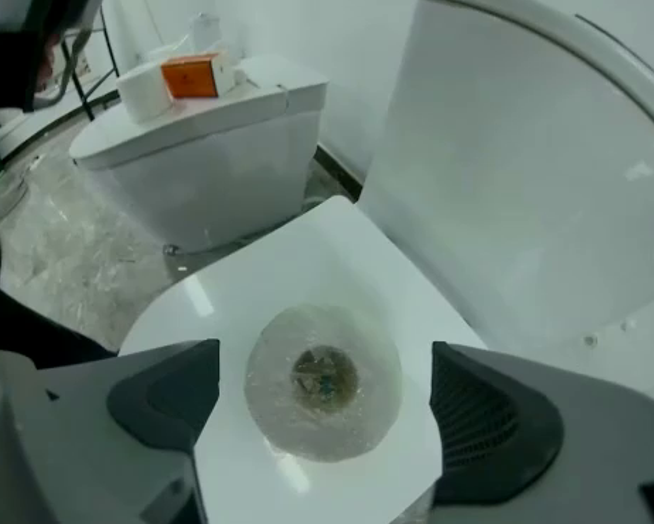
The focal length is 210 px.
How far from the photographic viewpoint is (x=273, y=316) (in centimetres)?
23.6

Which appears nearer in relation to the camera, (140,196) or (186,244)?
(140,196)

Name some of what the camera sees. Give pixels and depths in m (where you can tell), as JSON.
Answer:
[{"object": "toilet paper roll", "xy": [323, 381]}, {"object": "raised tank", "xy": [545, 145]}, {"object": "closed white toilet lid", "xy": [293, 265], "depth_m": 0.265}]

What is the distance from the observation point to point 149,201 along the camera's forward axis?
0.431m

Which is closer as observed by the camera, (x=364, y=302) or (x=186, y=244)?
(x=364, y=302)

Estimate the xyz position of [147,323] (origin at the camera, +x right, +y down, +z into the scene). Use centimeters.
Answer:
(-21.6, 8.1, 21.2)

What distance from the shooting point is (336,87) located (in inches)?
27.43

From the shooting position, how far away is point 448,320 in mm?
239

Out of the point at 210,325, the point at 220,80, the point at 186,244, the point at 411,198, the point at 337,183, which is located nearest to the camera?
the point at 210,325

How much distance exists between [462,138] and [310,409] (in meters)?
0.308

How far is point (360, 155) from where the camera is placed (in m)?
0.804

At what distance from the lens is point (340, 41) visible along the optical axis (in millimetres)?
545

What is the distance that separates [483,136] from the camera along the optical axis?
0.149m

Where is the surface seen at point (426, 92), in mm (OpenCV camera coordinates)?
(103, -168, 166)

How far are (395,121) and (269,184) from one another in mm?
492

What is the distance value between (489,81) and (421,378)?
0.961 ft

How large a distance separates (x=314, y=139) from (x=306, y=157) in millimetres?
65

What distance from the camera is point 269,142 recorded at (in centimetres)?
49.1
